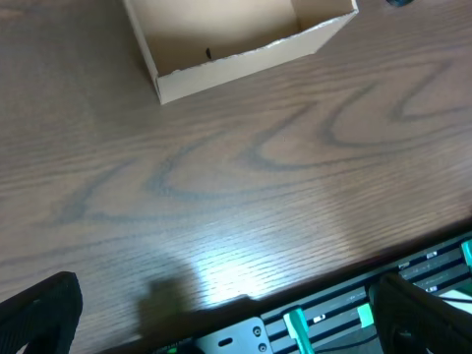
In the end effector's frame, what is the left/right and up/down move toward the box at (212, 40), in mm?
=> left by 13; up by 53
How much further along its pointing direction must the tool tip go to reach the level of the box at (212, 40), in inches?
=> 12.7
